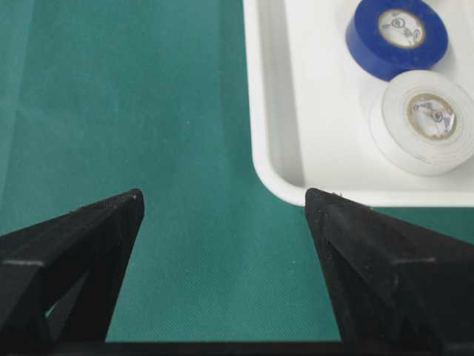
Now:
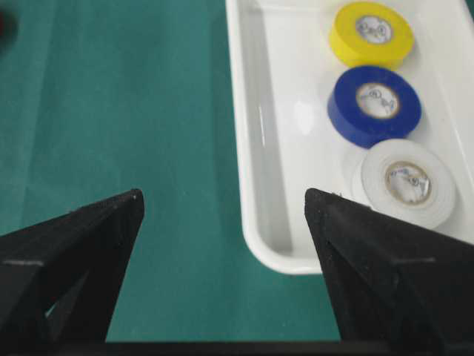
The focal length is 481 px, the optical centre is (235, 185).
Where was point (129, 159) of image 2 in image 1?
[129, 84]
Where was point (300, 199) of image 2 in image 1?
[314, 133]
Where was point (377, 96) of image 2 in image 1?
[400, 26]
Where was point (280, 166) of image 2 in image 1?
[293, 97]
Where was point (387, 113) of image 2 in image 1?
[411, 43]
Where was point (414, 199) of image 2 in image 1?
[438, 134]
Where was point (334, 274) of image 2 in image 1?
on the gripper
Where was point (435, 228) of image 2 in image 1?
[458, 168]
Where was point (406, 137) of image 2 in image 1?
[430, 68]
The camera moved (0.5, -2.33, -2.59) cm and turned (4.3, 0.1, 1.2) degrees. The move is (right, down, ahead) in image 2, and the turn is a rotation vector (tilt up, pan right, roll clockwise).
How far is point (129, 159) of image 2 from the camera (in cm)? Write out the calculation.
Match in image 1: (129, 84)
Lens distortion: small
Without the rotation = (129, 84) rotated by (-4.3, -0.1, -1.2) degrees = (128, 123)
Disparity in y = 123 − 159 = -36 px
Pixels from centre = 123 − 185 = -62 px
Depth = (focal length × move down − pixels from centre × move ahead) / disparity = (481 × (-2.33) − (-62) × (-2.59)) / (-36) = (-1120.73 − 160.58) / (-36) = -1281.31 / (-36) = 35.6 cm
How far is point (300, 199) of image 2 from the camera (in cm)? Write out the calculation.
Match in image 1: (314, 133)
Lens distortion: small
Without the rotation = (314, 133) rotated by (-4.3, -0.1, -1.2) degrees = (312, 168)
Disparity in y = 168 − 199 = -31 px
Pixels from centre = 168 − 185 = -17 px
Depth = (focal length × move down − pixels from centre × move ahead) / disparity = (481 × (-2.33) − (-17) × (-2.59)) / (-31) = (-1120.73 − 44.03) / (-31) = -1164.76 / (-31) = 37.6 cm
